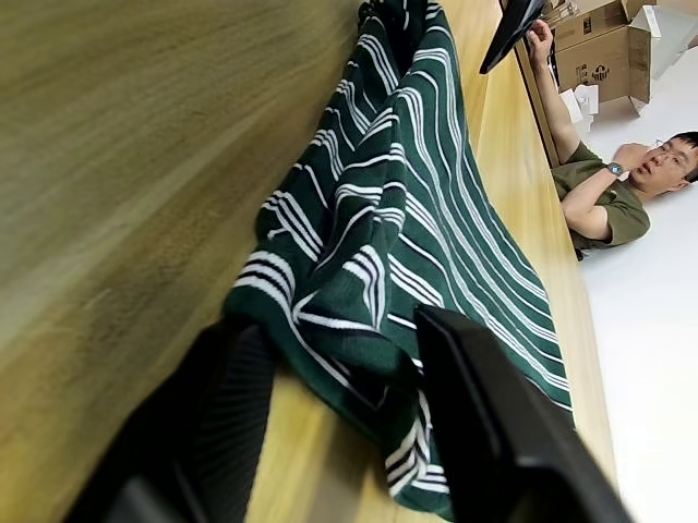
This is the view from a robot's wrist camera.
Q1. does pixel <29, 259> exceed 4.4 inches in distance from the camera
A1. No.

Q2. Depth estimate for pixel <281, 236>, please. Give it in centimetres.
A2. 10.0 centimetres.

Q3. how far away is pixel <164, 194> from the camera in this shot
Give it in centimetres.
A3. 8.4 centimetres.

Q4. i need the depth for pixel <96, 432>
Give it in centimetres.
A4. 6.4 centimetres.

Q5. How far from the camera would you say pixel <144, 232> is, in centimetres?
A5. 7.8 centimetres.

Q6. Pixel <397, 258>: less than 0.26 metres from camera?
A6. Yes.

